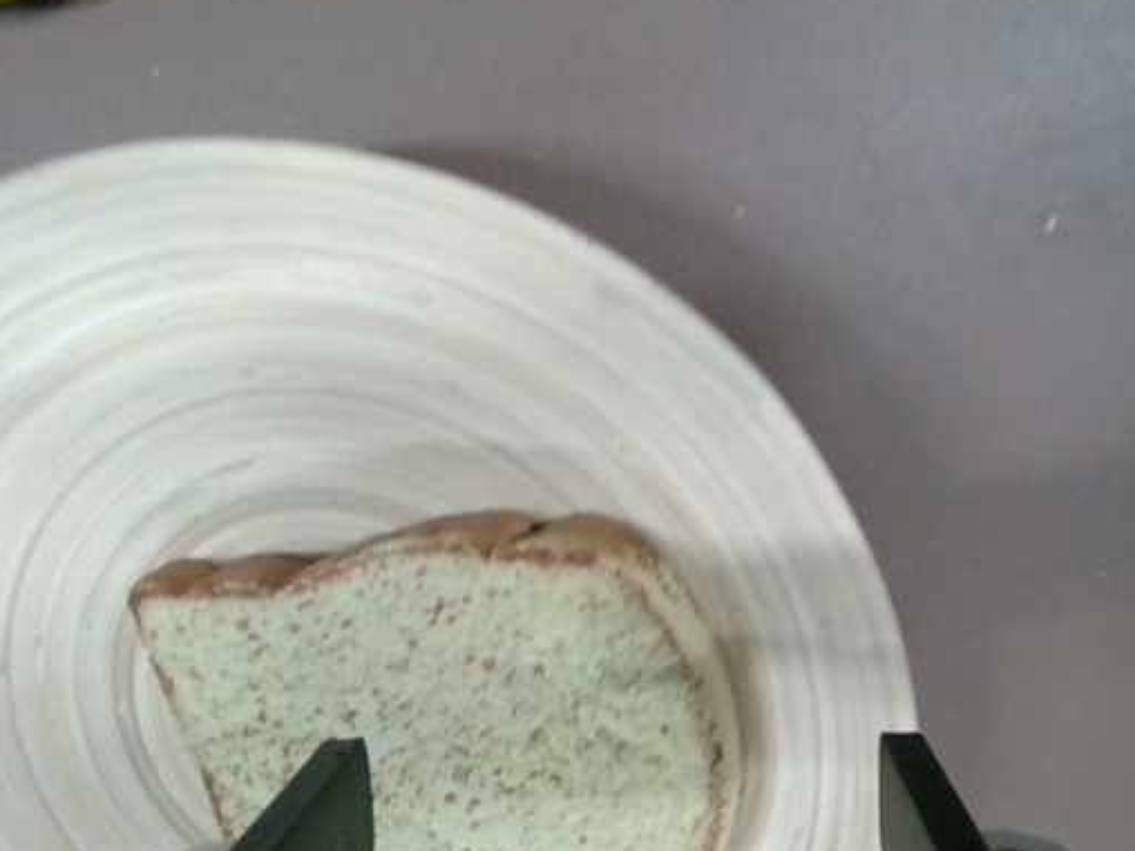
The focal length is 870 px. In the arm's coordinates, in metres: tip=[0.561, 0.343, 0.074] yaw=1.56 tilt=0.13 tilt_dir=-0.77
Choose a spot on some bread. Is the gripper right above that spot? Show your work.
Bread: at (526, 673)
Going straight down, the gripper lands at: (649, 655)
Offset right in the picture ≈ -0.030 m
Offset up in the picture ≈ -0.005 m
Picture right, in the arm's axes = (cos(yaw), sin(yaw)) = (cos(1.56), sin(1.56)) = (0.011, 1.000)
Picture up, in the arm's axes = (-sin(yaw), cos(yaw)) = (-1.000, 0.011)
Move = offset right × picture right + offset up × picture up = -0.030 × (0.011, 1.000) + (-0.005) × (-1.000, 0.011) = (0.005, -0.030) m
New position = tip + move = (0.561, 0.343) + (0.005, -0.030) = (0.566, 0.313) m
Distance to move = √(0.005² + (-0.030)²) = 0.030 m
Lined up (within 0.02 m)? 0.030 ≥ 0.02, so no
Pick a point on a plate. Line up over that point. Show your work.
Plate: at (242, 345)
Going straight down, the gripper lands at: (649, 655)
Offset right in the picture ≈ -0.099 m
Offset up in the picture ≈ 0.072 m
Picture right, in the arm's axes = (cos(yaw), sin(yaw)) = (cos(1.56), sin(1.56)) = (0.011, 1.000)
Picture up, in the arm's axes = (-sin(yaw), cos(yaw)) = (-1.000, 0.011)
Move = offset right × picture right + offset up × picture up = -0.099 × (0.011, 1.000) + 0.072 × (-1.000, 0.011) = (-0.073, -0.098) m
New position = tip + move = (0.561, 0.343) + (-0.073, -0.098) = (0.488, 0.245) m
Distance to move = √((-0.073)² + (-0.098)²) = 0.122 m
Lined up to begin with (within 0.02 m)? 0.122 ≥ 0.02, so no
